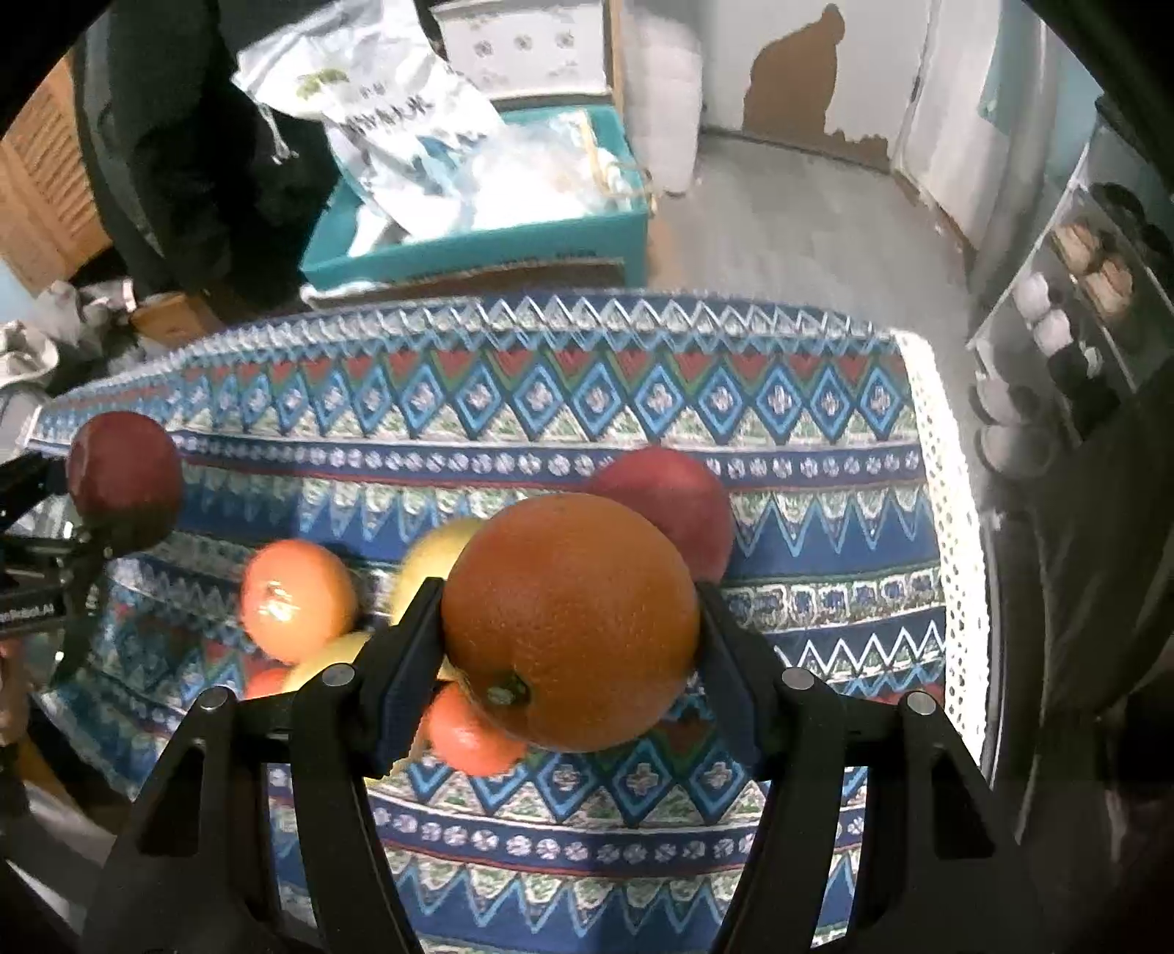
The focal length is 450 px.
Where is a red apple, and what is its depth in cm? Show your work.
Position in the image: (670, 488)
Opposite edges: (619, 458), (732, 547)
Size in the image = sqrt((732 - 619)**2 + (547 - 458)**2) = 144 px
True size ~ 6.0 cm
Distance from the camera = focal length * true size / size in the image = 450 * 6.0 / 144 = 18.8 cm
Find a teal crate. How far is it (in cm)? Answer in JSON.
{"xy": [613, 233], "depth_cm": 37.2}
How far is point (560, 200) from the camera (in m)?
0.380
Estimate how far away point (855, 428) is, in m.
0.234
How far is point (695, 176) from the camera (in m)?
0.975
